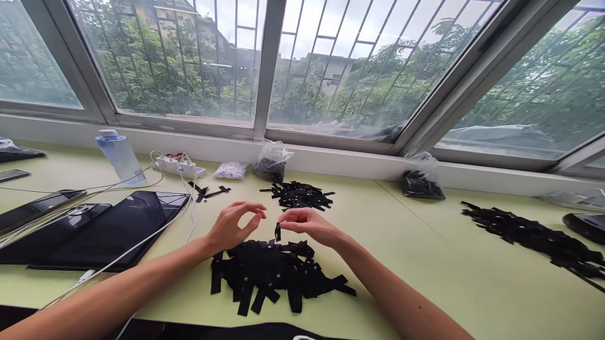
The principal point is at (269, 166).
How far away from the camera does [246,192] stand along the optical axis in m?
0.514

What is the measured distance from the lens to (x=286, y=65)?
16.379 ft

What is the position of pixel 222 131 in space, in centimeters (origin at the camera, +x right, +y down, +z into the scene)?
(-22.6, -22.7, 71.4)

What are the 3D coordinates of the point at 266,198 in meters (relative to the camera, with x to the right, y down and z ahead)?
(-0.009, 0.139, 0.489)

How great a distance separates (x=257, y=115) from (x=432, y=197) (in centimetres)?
84.1

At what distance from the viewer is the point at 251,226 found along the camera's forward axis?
0.905 ft

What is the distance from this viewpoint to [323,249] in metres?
0.333

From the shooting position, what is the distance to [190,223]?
0.368 m

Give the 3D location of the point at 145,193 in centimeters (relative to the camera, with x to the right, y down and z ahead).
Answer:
(-44.7, 12.9, 53.4)

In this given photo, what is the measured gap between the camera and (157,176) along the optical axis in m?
0.562

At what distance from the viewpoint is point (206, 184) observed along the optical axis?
20.59 inches

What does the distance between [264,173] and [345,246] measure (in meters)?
0.352

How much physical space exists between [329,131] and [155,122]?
902mm

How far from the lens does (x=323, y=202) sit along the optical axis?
0.500m

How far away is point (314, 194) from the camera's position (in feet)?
1.683
